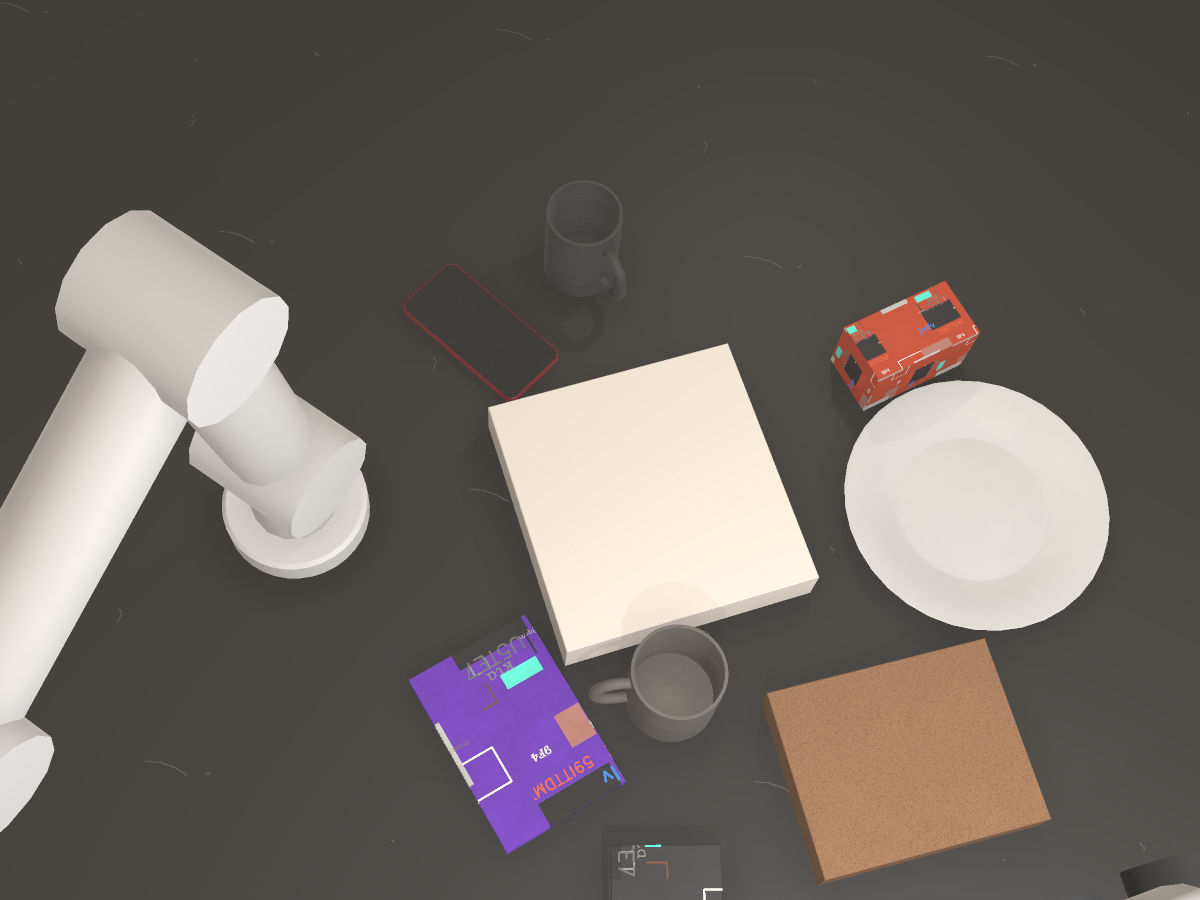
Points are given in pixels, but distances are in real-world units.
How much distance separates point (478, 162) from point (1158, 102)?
0.771 m

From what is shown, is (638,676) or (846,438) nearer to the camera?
(638,676)

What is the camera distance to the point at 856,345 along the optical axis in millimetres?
1529

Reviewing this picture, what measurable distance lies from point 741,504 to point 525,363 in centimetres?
26.9

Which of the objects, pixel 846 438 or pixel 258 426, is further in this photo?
pixel 846 438

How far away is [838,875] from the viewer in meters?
1.365

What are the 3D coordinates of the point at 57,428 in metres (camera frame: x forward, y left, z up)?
(1.036, 0.362, 0.014)

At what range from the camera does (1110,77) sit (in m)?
1.764

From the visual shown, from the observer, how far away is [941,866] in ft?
4.622

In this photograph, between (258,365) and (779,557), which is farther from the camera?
(779,557)

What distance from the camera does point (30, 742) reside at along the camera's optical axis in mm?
1068

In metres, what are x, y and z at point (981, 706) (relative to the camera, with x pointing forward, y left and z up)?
(1.432, -0.352, -0.237)

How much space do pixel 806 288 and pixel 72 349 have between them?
75.4 cm

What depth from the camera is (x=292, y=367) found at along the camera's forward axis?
1.566 meters

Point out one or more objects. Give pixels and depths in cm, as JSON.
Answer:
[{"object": "phone", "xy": [481, 332], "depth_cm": 158.4}]

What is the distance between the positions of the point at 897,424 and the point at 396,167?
596mm

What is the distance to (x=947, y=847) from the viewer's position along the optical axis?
138.3 centimetres

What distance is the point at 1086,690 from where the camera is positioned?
1.481m
